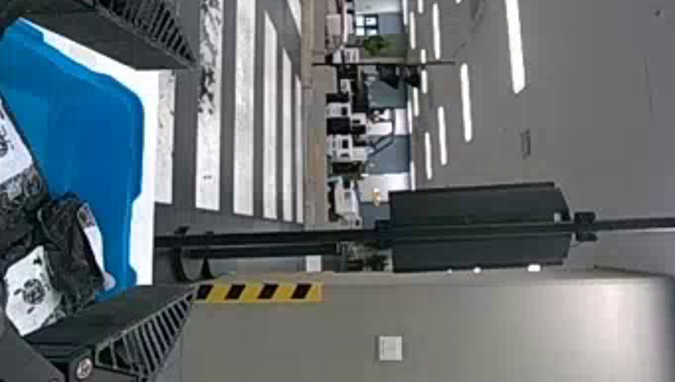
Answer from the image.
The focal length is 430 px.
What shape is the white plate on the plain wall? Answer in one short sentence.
The white plate on the wall is roughly square.

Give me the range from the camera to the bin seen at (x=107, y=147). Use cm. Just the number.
49

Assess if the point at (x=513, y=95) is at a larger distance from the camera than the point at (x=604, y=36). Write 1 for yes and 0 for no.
1

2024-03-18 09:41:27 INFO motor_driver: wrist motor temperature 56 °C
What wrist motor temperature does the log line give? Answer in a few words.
It gives 56 °C.

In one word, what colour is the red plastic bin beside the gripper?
Blue.

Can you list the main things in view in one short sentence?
There are two black gripper fingers, a bin holding black and white packets, a dark stand, a striped floor, desks and ceiling lights.

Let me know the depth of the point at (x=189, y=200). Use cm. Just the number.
263

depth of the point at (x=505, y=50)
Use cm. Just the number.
485

